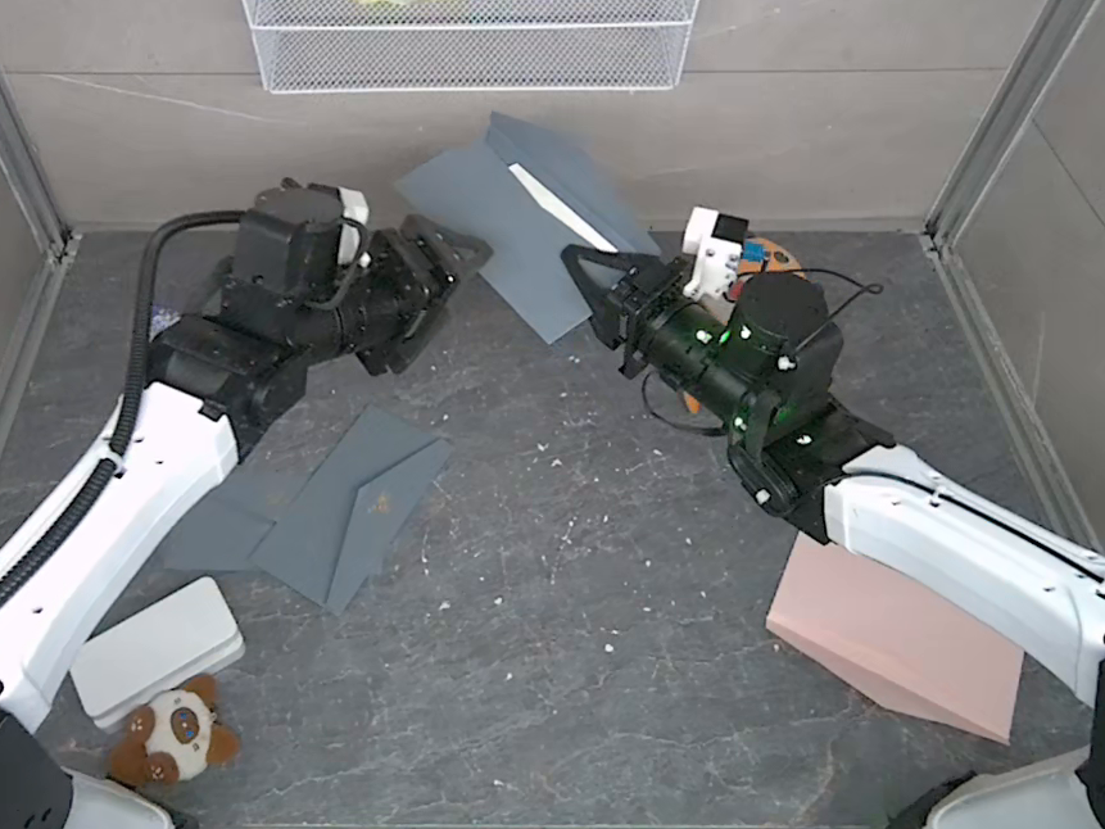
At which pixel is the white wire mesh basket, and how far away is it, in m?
(562, 17), 0.899 m
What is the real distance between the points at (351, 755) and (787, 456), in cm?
47.8
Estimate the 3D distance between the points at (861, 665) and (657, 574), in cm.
19.8
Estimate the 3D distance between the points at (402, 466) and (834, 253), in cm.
63.5
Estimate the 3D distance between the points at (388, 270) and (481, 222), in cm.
14.6
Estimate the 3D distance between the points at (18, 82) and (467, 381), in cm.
63.8
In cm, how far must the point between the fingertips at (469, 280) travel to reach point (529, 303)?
5.3
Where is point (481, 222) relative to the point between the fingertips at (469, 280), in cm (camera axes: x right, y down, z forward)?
1.1, -5.0, 3.4
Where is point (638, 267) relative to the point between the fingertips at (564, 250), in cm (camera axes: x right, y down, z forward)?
5.3, 1.5, -4.1
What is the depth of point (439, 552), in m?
0.95
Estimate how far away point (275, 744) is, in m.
0.83
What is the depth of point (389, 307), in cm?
66.2
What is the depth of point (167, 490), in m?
0.50
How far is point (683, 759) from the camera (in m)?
0.82
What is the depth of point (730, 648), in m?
0.89
